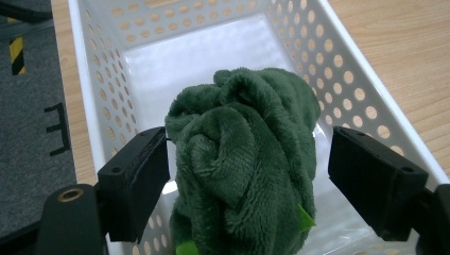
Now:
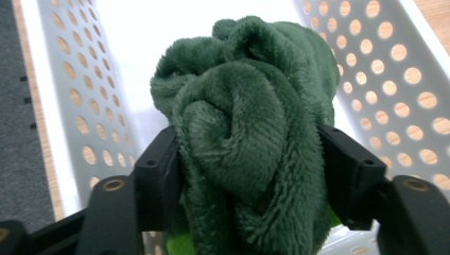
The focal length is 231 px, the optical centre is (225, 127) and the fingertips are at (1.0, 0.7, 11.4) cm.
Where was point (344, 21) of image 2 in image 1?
[320, 68]
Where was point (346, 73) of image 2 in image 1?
[326, 108]
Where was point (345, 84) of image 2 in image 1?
[326, 117]
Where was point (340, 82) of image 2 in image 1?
[321, 115]
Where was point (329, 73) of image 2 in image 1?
[309, 109]
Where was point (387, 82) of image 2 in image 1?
[355, 116]
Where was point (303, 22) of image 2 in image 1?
[290, 66]
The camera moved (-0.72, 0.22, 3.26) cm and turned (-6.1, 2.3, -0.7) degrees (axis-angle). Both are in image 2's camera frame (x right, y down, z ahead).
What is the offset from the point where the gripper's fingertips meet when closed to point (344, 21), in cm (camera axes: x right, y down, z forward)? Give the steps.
Match in image 1: (320, 68)
Lens distortion: small
With the camera's turn undone = (320, 68) rotated by (6.1, -2.3, 0.7) degrees = (313, 43)
Shift in x = 313 - 344 = -31 px
Pixels from centre = 313 - 225 = 88 px
Depth = (focal length * move right - pixels from centre * move ahead) / shift = (231 * (-0.72) - 88 * 3.26) / (-31) = (-166.32 - 286.88) / (-31) = -453.2 / (-31) = 14.6 cm
Right of the camera = (x - centre x) * depth / focal length = (344 - 225) * 14.6 / 231 = 7.5 cm
Down from the camera = (y - centre y) * depth / focal length = (21 - 127) * 14.6 / 231 = -6.7 cm
Offset = (right, down, depth) - fingertips = (7.5, -6.7, 14.6) - (1.0, 0.7, 11.4) = (6.5, -7.4, 3.2) cm
Between the fingers? no
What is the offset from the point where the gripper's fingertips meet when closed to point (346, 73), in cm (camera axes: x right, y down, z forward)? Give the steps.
Match in image 1: (326, 108)
Lens distortion: small
With the camera's turn undone = (326, 108) rotated by (6.1, -2.3, 0.7) degrees = (317, 85)
Shift in x = 317 - 346 = -29 px
Pixels from centre = 317 - 225 = 92 px
Depth = (focal length * move right - pixels from centre * move ahead) / shift = (231 * (-0.72) - 92 * 3.26) / (-29) = (-166.32 - 299.92) / (-29) = -466.24 / (-29) = 16.1 cm
Right of the camera = (x - centre x) * depth / focal length = (346 - 225) * 16.1 / 231 = 8.4 cm
Down from the camera = (y - centre y) * depth / focal length = (73 - 127) * 16.1 / 231 = -3.8 cm
Offset = (right, down, depth) - fingertips = (8.4, -3.8, 16.1) - (1.0, 0.7, 11.4) = (7.4, -4.5, 4.7) cm
Between the fingers? no
